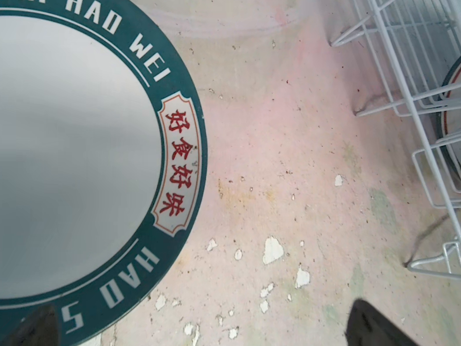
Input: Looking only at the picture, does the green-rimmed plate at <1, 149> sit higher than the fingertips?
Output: yes
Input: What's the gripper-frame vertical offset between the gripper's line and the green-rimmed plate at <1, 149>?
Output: 1.9 centimetres up
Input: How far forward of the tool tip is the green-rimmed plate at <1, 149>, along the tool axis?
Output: 7.3 centimetres
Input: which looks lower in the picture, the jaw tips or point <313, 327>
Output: point <313, 327>
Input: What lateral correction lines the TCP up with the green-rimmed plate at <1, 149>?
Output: 9.9 centimetres left
